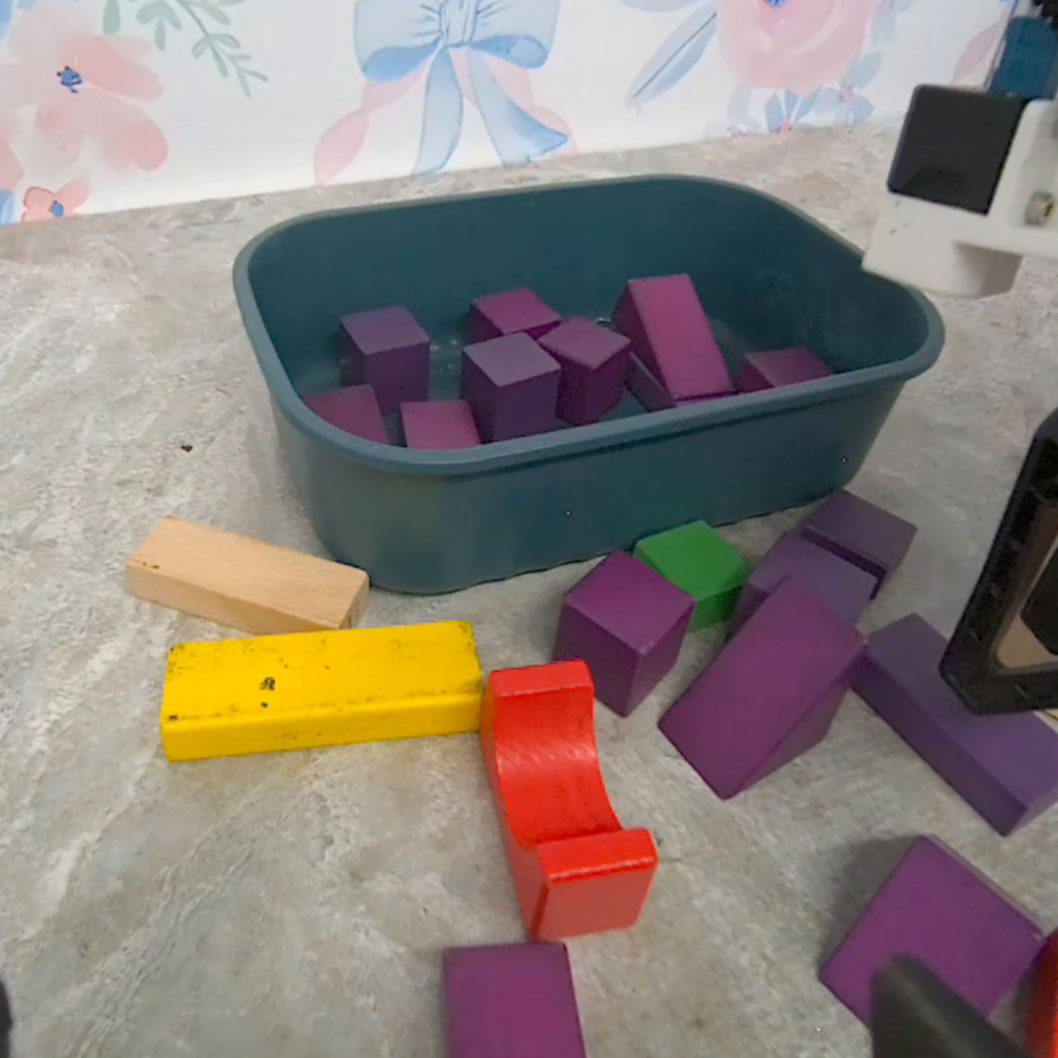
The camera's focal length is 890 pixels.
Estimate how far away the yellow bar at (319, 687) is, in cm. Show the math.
Real size ≈ 3.0 cm
Edges: (314, 633), (325, 745)
Size in pixels = √((325 − 314)² + (745 − 633)²) = 113 px
Depth = focal length × real size / size in pixels = 890 × 3.0 / 113 = 23.6 cm
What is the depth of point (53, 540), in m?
0.31
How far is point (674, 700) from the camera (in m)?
0.27
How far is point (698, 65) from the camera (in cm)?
64.5
